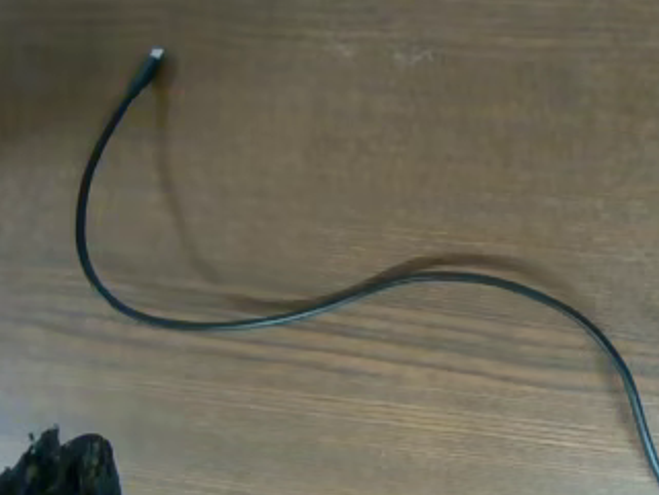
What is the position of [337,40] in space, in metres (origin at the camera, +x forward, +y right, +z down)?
(0.372, 0.006, -0.115)

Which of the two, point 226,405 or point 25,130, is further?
point 25,130

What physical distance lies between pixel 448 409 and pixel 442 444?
0.017 meters

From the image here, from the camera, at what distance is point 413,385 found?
33.9 cm

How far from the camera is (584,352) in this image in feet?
1.046

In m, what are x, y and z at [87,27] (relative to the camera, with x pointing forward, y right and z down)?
(0.414, -0.139, -0.129)

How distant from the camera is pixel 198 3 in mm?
397

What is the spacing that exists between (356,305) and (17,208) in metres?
0.204

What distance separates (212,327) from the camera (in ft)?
1.205

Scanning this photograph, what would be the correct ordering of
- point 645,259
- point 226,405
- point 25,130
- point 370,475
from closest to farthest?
point 645,259 < point 370,475 < point 226,405 < point 25,130

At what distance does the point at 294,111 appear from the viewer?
37.4 cm

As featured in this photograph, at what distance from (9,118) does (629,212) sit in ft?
1.161

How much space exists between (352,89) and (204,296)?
138 millimetres

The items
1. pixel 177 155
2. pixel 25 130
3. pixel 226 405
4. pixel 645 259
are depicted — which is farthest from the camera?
pixel 25 130

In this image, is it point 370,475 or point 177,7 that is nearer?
point 370,475

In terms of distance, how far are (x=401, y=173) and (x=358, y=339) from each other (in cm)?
9.0

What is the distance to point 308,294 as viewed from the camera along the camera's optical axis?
359mm

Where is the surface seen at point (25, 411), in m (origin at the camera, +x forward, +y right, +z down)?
(0.393, -0.161, 0.089)

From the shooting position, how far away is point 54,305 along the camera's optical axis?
39.7 cm

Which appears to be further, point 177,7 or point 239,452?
point 177,7

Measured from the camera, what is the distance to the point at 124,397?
37.9 centimetres

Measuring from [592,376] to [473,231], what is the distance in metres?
0.095

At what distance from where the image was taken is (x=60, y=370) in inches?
15.39
